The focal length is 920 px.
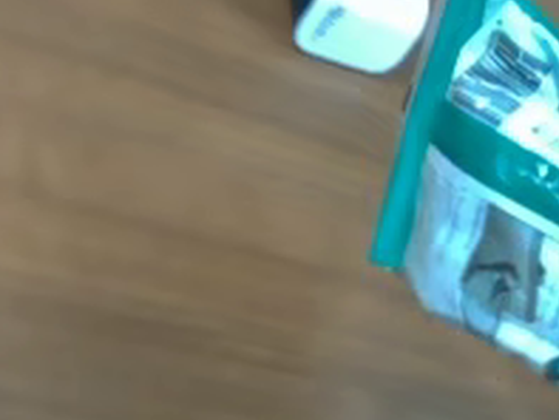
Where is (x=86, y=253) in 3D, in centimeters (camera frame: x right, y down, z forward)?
(-9.9, 2.2, 48.3)

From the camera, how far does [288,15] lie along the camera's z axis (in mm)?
664

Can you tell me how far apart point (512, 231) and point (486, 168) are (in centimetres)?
2.8

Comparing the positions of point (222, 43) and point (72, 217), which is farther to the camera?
point (222, 43)

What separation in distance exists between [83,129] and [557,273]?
29.4 cm

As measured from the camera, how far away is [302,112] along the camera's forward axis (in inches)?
24.43

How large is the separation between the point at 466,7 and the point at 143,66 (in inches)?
10.19

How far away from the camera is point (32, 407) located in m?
0.428

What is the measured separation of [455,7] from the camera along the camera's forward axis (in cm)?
36.6

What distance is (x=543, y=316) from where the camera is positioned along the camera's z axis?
329 mm

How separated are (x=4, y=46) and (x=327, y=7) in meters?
0.216

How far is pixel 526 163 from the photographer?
0.345 metres

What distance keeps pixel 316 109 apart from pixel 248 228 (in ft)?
0.406

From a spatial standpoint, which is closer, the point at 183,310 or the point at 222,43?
the point at 183,310

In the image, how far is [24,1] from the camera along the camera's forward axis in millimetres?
545

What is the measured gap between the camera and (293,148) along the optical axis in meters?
0.600

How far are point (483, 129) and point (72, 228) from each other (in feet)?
0.769

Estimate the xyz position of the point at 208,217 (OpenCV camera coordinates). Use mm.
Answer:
(-40, 4, 535)

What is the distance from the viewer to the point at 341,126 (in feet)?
2.082

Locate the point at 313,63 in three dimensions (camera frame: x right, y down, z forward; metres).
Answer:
(0.025, -0.105, 0.653)
